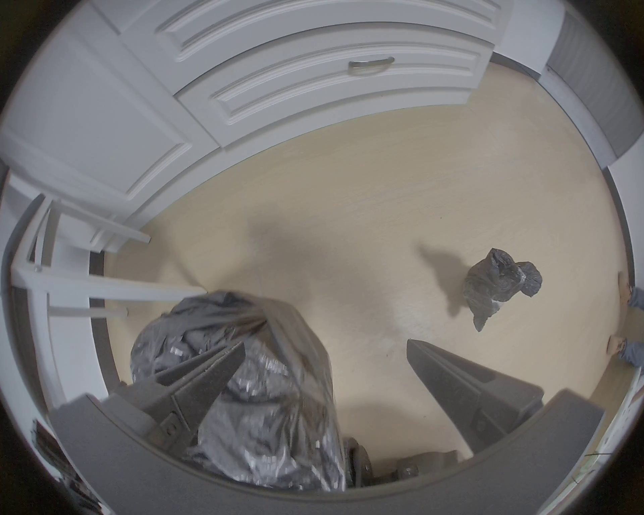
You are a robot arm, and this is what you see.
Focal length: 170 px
Pixel (223, 117) appears at a camera distance of 28.6 cm.
Pixel (365, 224) appears at a camera distance of 35.6 cm.
The camera's distance to pixel (195, 267) comes out to 40.6 cm.
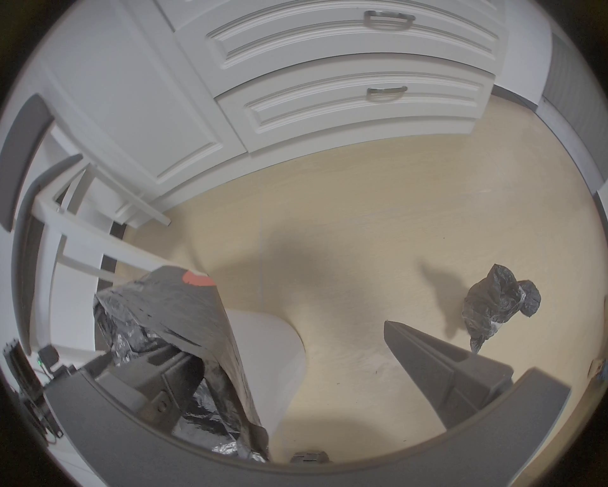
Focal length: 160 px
Pixel (274, 109) appears at a camera distance of 32.5 cm.
Pixel (423, 231) appears at a camera distance of 31.5 cm.
The camera's distance to pixel (421, 155) comes out to 38.6 cm.
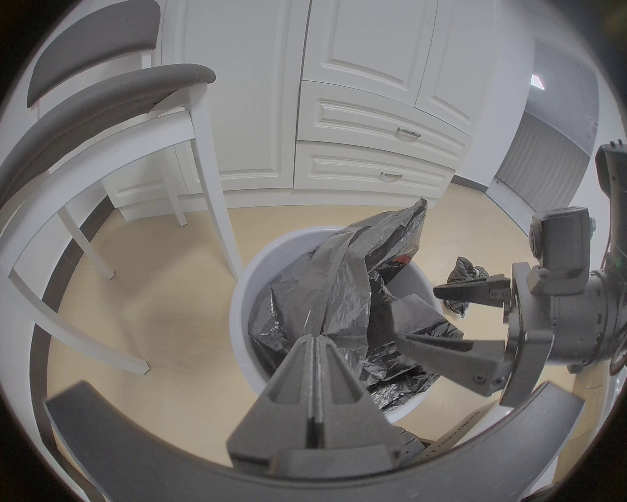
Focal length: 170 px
Pixel (208, 354) appears at a camera distance of 29.2 cm.
Pixel (226, 142) appears at a camera distance of 43.8 cm.
The camera's distance to pixel (258, 212) comes out to 63.1 cm.
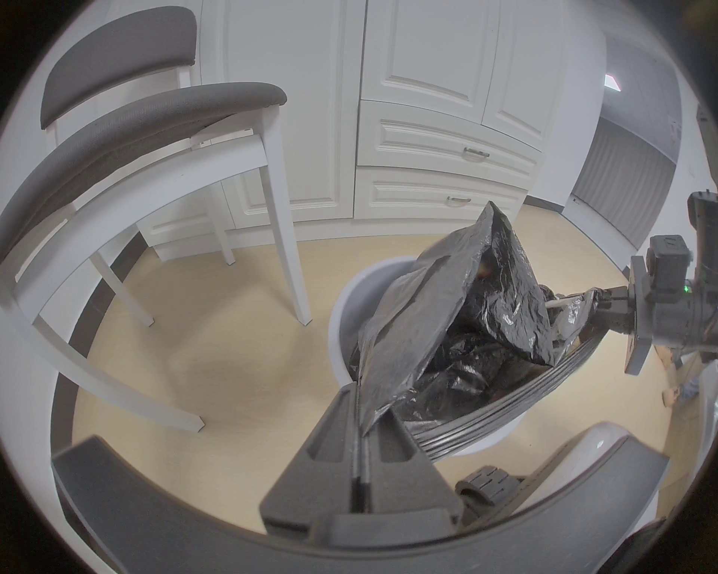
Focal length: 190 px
Pixel (395, 195) appears at a camera distance of 60.2 cm.
Pixel (466, 156) appears at a camera distance of 51.2 cm.
The camera's distance to pixel (279, 325) comes out to 44.0 cm.
